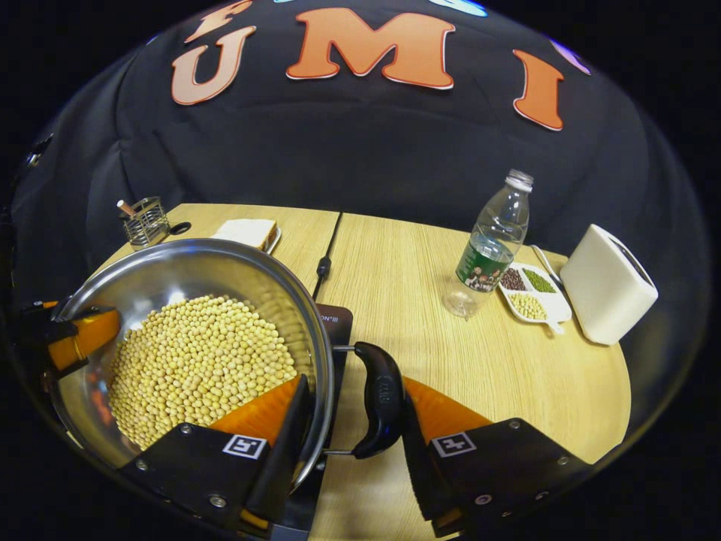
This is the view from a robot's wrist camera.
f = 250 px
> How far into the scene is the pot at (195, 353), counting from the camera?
Its depth is about 0.161 meters.
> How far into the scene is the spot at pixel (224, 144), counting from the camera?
Its depth is about 0.430 meters.
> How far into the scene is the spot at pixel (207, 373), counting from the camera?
Its depth is about 0.150 meters.
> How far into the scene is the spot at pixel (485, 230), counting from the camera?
Its depth is about 0.233 meters.
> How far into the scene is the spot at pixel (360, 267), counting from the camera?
Its depth is about 0.375 meters.
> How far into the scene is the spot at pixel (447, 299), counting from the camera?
Its depth is about 0.313 meters.
